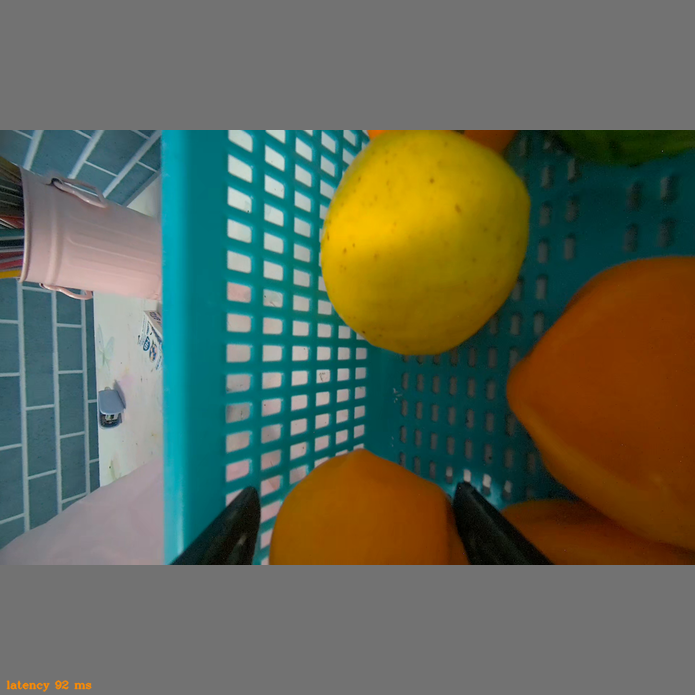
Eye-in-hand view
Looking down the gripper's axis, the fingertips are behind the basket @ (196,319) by 0.6in.
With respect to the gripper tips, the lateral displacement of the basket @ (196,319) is 2.0in left.
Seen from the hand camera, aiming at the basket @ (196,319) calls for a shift up.
